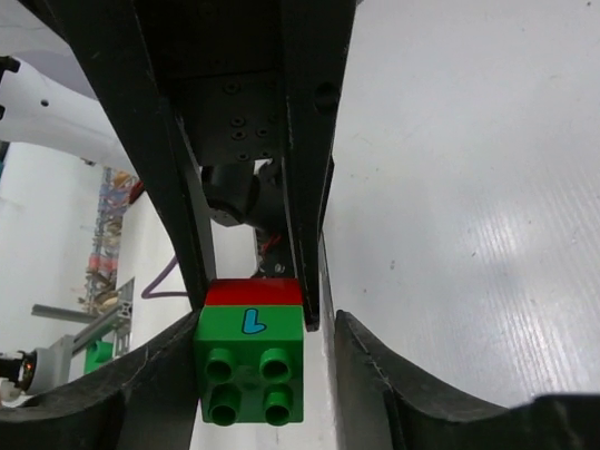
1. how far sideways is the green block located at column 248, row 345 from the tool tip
Left: 5 millimeters.
